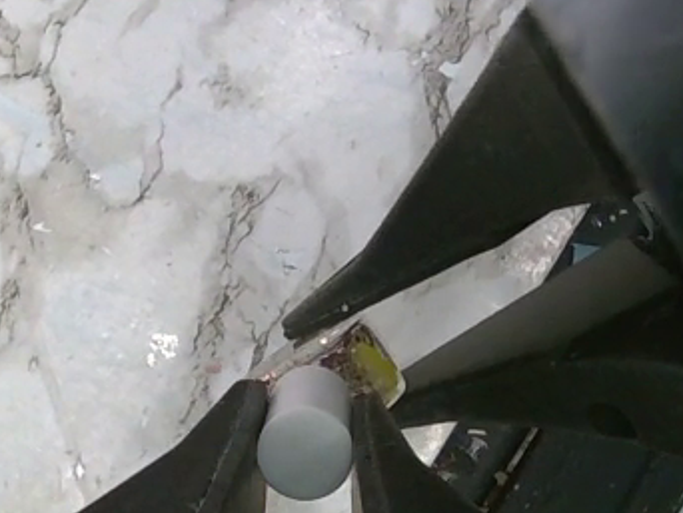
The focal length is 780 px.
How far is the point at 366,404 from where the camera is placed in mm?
134

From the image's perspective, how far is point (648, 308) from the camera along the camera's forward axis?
0.118 m

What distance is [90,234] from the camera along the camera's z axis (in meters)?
0.295

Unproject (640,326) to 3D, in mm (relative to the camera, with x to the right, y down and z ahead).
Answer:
(44, 10, 114)

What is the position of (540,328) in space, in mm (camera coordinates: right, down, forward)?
(36, 13, 142)

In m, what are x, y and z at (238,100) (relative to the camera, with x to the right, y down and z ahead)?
(-0.039, -0.058, 0.299)

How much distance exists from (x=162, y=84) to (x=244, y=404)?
0.653 ft

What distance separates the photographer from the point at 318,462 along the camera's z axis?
0.334ft

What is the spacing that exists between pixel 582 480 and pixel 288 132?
0.575 feet

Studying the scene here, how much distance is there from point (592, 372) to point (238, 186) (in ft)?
0.665

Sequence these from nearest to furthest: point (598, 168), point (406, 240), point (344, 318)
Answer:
point (598, 168)
point (406, 240)
point (344, 318)

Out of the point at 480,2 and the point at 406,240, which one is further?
the point at 480,2

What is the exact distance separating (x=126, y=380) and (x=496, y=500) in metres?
0.151

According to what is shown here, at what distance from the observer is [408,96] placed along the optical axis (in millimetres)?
301

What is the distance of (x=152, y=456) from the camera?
0.292 m

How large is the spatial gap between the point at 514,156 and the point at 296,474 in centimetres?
5.0

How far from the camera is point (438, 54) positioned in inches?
11.88

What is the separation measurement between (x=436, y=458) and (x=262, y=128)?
5.62 inches

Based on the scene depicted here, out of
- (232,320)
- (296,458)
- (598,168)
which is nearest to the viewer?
(598,168)

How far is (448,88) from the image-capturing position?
11.86 inches

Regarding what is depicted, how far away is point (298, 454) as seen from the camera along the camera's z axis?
107 mm

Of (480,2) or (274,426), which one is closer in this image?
(274,426)

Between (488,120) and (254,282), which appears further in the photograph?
(254,282)
